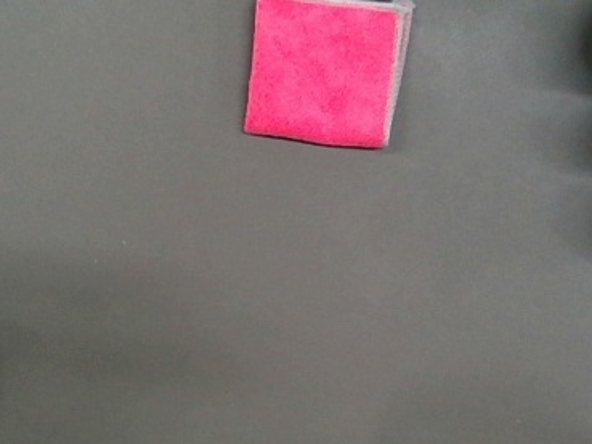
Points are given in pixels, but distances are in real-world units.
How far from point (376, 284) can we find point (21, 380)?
0.350m

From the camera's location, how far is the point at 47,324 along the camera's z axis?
0.567m

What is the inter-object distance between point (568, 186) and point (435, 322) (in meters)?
0.162

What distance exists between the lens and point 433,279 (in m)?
0.554

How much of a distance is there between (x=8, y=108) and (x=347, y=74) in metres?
0.293

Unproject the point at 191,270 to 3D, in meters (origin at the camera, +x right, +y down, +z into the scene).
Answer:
(-0.094, 0.044, 0.556)

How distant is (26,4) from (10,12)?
0.051 ft

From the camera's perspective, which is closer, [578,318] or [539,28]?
[539,28]

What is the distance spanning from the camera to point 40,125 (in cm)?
53.8

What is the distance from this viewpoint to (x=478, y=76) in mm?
527

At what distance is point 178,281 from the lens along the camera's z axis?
1.831 feet

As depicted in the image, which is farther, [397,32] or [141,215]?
[141,215]

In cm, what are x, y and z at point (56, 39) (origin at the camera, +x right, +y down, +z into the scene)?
(-20.2, -15.4, 52.7)

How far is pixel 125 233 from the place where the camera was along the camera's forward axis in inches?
21.72

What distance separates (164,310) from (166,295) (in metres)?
0.014

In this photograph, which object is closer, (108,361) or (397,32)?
(397,32)

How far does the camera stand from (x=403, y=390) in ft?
1.871

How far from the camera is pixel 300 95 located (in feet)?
1.700

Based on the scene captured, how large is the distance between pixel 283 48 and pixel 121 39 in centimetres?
13.8

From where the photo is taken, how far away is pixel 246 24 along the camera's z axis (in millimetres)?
523

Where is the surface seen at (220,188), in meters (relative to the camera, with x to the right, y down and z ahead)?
(-0.066, -0.029, 0.544)
